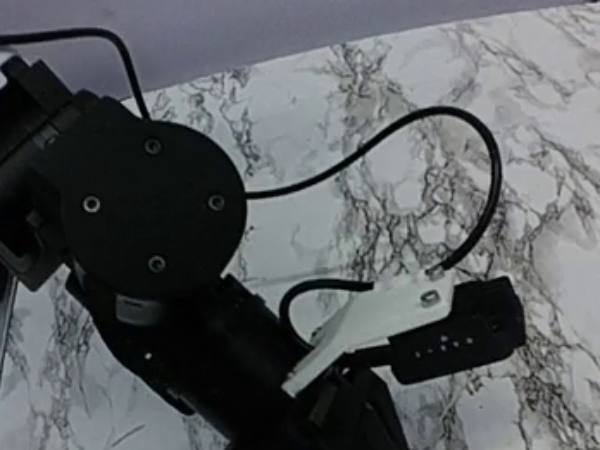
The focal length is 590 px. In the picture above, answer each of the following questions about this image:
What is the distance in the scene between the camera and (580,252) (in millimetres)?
414

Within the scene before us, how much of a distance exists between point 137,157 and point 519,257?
324 mm

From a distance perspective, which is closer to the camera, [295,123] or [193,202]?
[193,202]

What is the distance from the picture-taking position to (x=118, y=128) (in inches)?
7.21

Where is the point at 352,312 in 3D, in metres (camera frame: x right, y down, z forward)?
(0.021, 0.035, 0.238)

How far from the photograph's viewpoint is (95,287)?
18.5 cm

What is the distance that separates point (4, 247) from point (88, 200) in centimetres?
8.5

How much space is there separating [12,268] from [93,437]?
20.4cm

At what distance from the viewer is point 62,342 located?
44.8 centimetres

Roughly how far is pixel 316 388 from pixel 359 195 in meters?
0.28

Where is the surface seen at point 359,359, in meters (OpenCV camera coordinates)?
(0.025, 0.056, 0.245)

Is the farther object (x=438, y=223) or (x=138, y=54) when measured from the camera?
(x=138, y=54)

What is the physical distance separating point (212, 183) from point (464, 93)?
16.94 inches

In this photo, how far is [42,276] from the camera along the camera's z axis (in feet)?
0.79

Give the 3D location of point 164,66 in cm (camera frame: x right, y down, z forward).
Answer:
(-16.6, -20.0, 71.4)

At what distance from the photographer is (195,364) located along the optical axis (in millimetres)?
234

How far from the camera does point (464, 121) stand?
52.8cm

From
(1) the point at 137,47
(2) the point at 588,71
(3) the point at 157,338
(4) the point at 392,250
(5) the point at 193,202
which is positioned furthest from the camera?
(1) the point at 137,47

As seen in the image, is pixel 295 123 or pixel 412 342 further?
pixel 295 123

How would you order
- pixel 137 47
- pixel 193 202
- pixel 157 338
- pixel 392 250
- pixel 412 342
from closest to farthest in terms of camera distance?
pixel 193 202
pixel 412 342
pixel 157 338
pixel 392 250
pixel 137 47

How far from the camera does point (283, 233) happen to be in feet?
1.57

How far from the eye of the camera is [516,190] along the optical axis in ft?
1.52

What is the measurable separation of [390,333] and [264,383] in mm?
57
